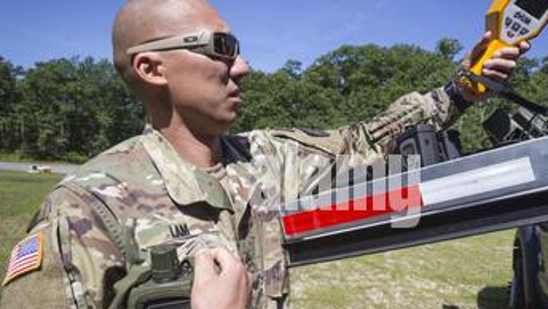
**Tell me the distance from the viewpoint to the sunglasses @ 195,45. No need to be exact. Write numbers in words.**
seventy centimetres

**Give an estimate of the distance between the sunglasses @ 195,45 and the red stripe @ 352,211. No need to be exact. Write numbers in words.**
thirty-one centimetres

